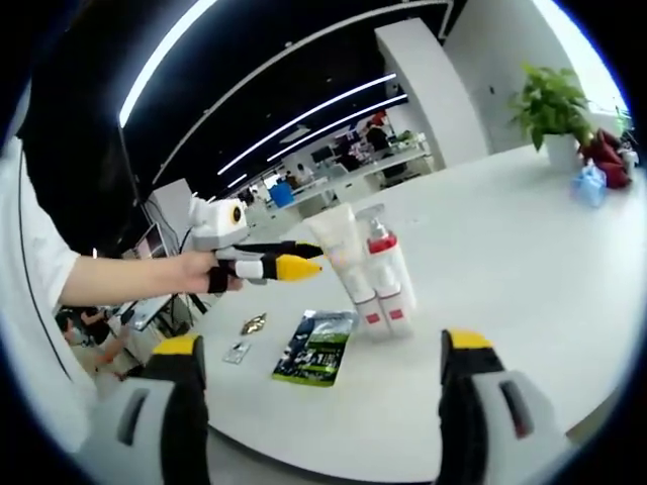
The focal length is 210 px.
<question>please estimate depth for the tube seen at column 342, row 258
Answer in cm. Reply in plain English.</question>
<answer>The distance between the lens and the tube seen at column 342, row 258 is 26 centimetres.</answer>
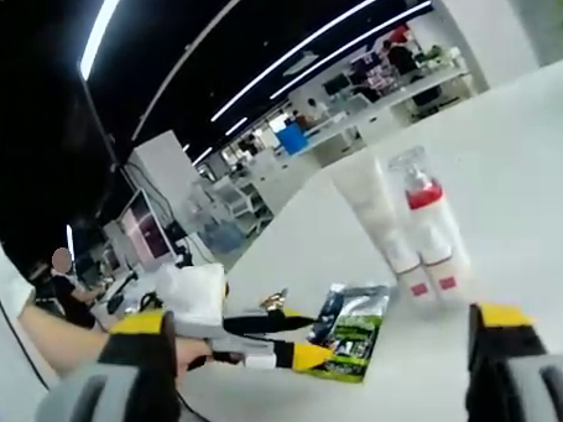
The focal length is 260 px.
<question>please estimate depth for the spot at column 123, row 47
Answer in cm. Reply in plain English.</question>
<answer>The distance between the lens and the spot at column 123, row 47 is 195 centimetres.</answer>
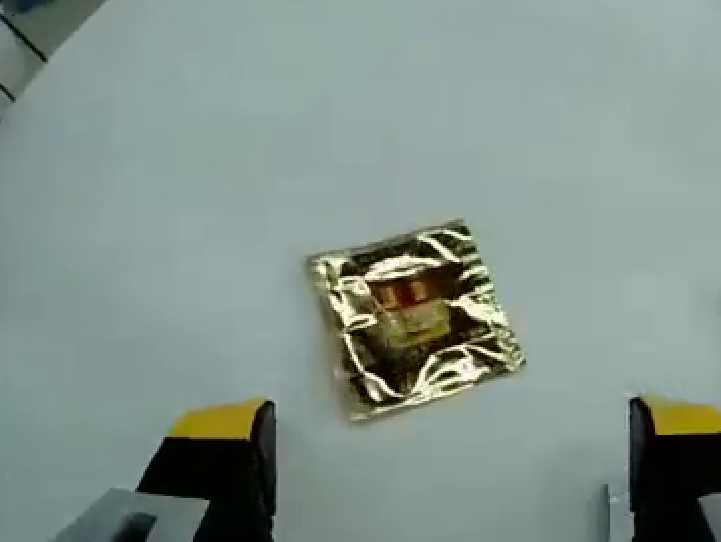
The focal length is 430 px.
<question>please estimate depth for the gold sachet seen at column 415, row 317
Answer in cm. Reply in plain English.</question>
<answer>The distance between the lens and the gold sachet seen at column 415, row 317 is 15 centimetres.</answer>
